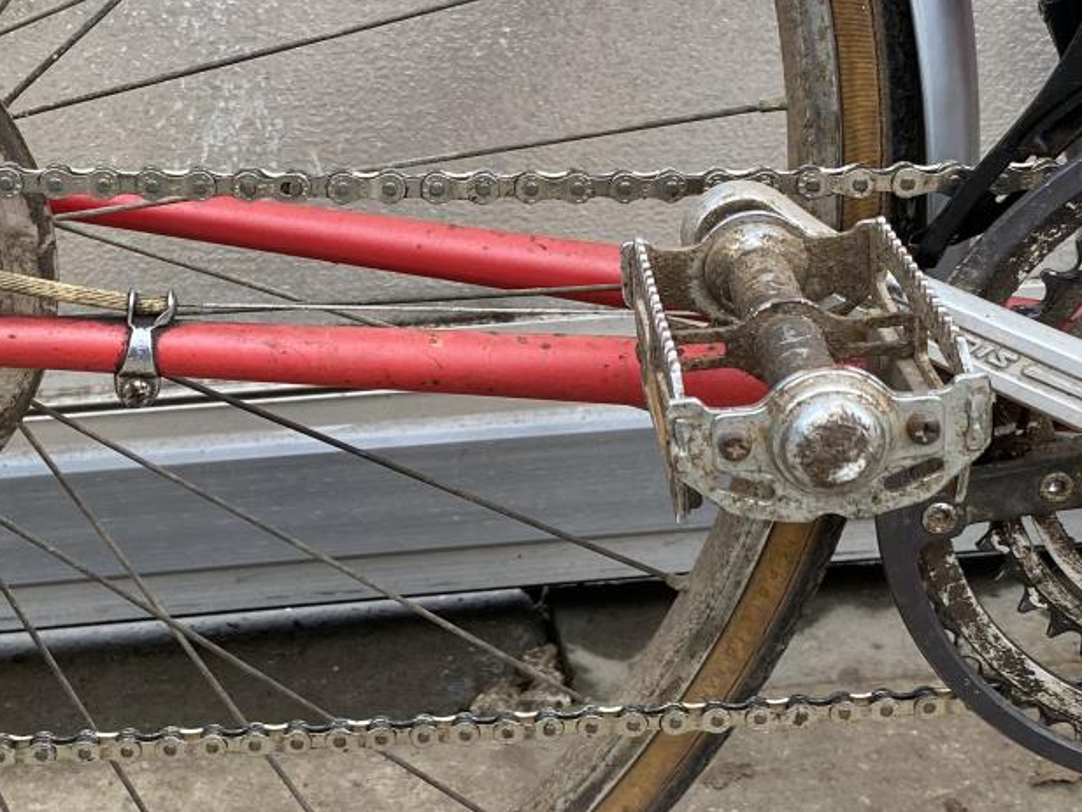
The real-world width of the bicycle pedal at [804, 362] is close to 0.096 meters.
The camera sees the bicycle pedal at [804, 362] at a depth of 0.477 meters.
